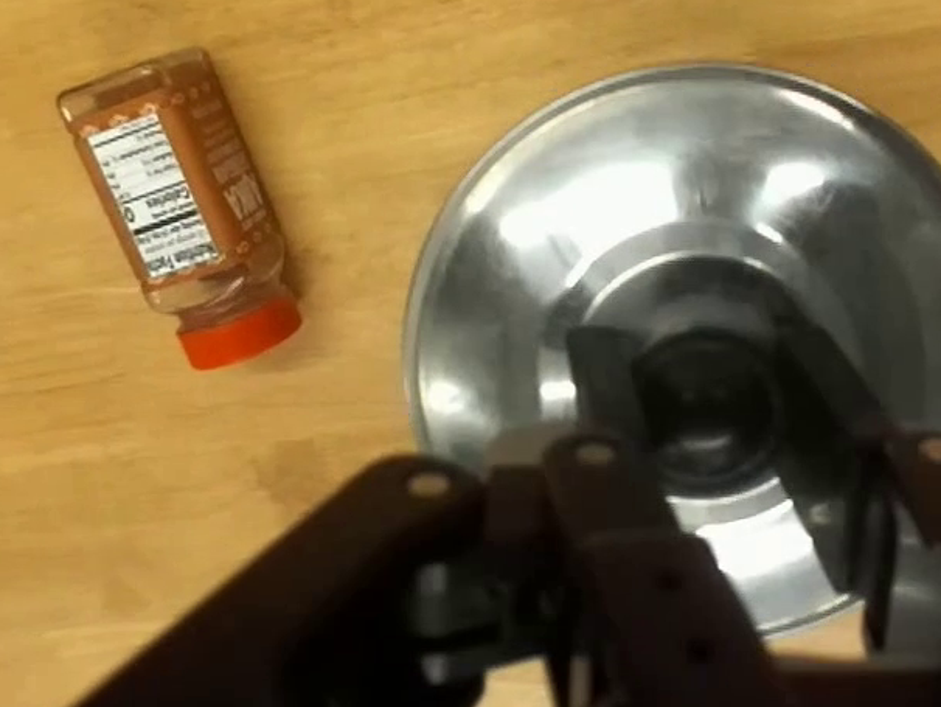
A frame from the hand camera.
A grasp on the spice jar requires a jaw opening of about 0.053 meters.
A string stretched from the spice jar at (182,187) to the dark knob at (708,410) would measure 0.262 meters.
The maximum extent of the spice jar is roughly 0.106 meters.
Between the spice jar and the dark knob, the one lying at greater depth is the spice jar.
